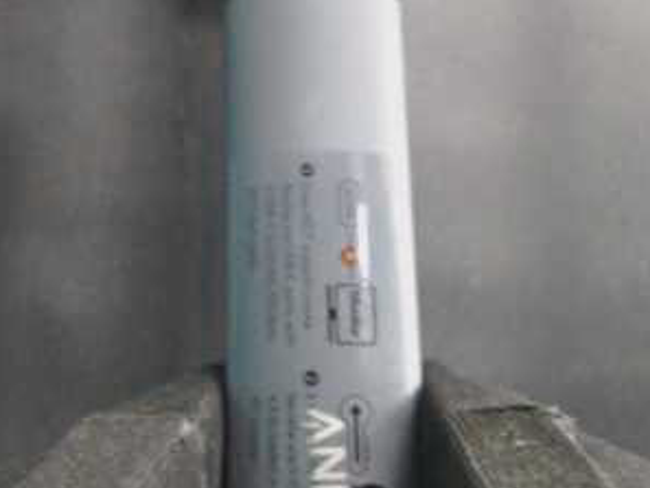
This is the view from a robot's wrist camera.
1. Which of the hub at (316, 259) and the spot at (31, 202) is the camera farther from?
the spot at (31, 202)
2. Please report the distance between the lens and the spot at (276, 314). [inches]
approximately 6.0 in
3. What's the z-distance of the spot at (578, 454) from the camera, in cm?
approximately 11.5 cm
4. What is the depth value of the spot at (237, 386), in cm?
approximately 15.2 cm
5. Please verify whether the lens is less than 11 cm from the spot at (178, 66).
no
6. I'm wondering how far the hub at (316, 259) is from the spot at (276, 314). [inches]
approximately 0.3 in
